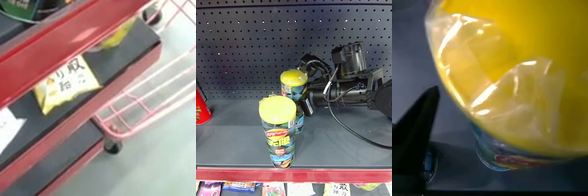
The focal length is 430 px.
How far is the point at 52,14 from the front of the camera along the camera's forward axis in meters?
0.298

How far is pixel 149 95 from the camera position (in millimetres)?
1588

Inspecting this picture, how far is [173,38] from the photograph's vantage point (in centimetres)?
178.9

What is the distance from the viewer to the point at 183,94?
5.513 ft

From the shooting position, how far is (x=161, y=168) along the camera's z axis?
59.09 inches

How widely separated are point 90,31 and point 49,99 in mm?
411

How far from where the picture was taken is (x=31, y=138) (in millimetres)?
710

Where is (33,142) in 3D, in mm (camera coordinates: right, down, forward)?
(-111, 75, 709)

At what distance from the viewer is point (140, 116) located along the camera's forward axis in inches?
59.94

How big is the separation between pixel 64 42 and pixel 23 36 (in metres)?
0.041

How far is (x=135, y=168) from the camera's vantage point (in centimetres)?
145.3

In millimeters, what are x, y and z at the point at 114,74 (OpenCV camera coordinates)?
(27, -43, 850)

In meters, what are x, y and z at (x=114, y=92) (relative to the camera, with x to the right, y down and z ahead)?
(0.029, -0.009, 0.874)

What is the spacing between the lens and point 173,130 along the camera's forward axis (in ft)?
5.224

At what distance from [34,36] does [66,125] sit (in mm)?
496
